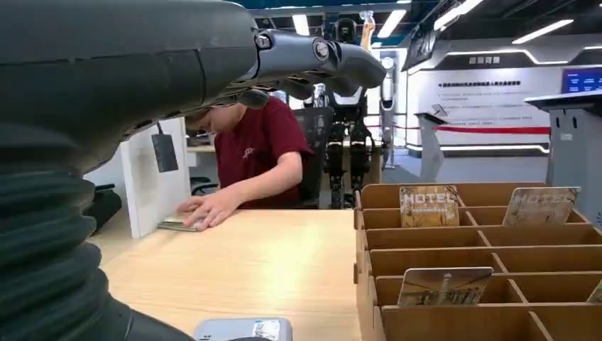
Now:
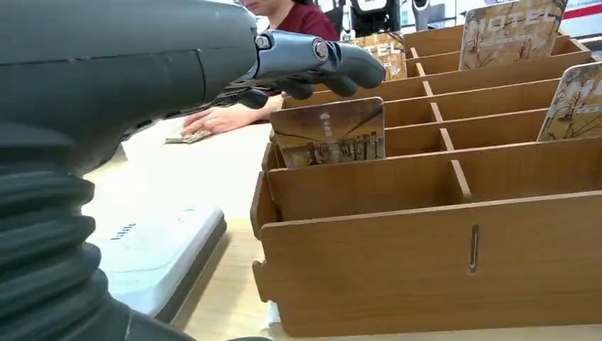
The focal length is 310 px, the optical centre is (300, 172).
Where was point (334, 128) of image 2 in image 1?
[449, 283]
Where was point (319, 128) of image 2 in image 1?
[439, 282]
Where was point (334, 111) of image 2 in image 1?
[455, 273]
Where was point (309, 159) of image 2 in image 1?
[418, 300]
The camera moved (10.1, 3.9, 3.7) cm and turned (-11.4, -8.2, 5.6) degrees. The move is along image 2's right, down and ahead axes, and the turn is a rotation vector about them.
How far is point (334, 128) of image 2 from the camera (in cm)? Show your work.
Same point in image 1: (449, 283)
Lens distortion: small
With the camera's turn undone = (449, 283) rotated by (11.4, 8.2, -5.6) degrees = (507, 206)
Disparity in x = 507 − 334 = 173 px
Pixels from centre = 507 − 300 = 207 px
Depth = (focal length × move right − pixels from centre × move ahead) ÷ disparity = (310 × 10.1 − 207 × 3.7) ÷ 173 = (3131 − 765.9) ÷ 173 = 2365.1 ÷ 173 = 13.7 cm
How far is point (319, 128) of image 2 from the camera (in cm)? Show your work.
Same point in image 1: (439, 282)
Lens distortion: small
With the camera's turn undone = (439, 282) rotated by (11.4, 8.2, -5.6) degrees = (496, 206)
Disparity in x = 496 − 319 = 177 px
Pixels from centre = 496 − 300 = 196 px
Depth = (focal length × move right − pixels from centre × move ahead) ÷ disparity = (310 × 10.1 − 196 × 3.7) ÷ 177 = (3131 − 725.2) ÷ 177 = 2405.8 ÷ 177 = 13.6 cm
